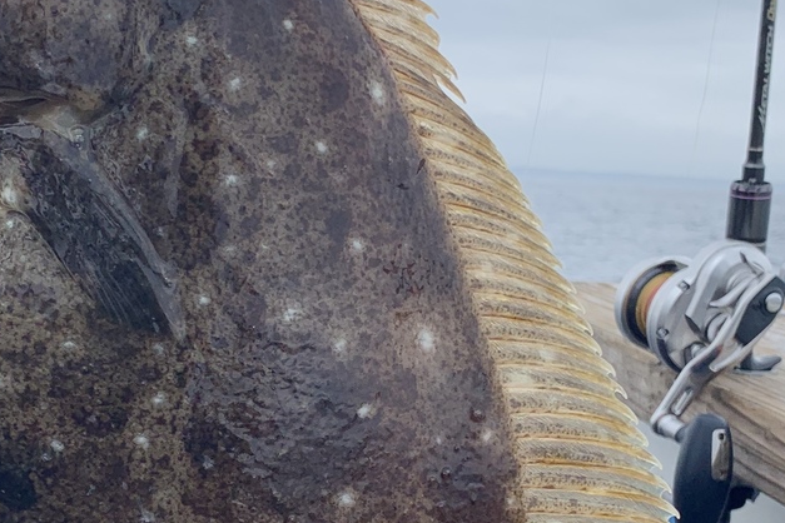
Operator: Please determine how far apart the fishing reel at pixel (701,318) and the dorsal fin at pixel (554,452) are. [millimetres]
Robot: I'd say 310 mm.
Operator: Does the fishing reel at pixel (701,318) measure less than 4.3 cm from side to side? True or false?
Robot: False
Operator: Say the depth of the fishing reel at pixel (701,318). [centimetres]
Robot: Approximately 71.9 cm.
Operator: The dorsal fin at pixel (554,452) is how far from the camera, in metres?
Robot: Roughly 0.433 m.
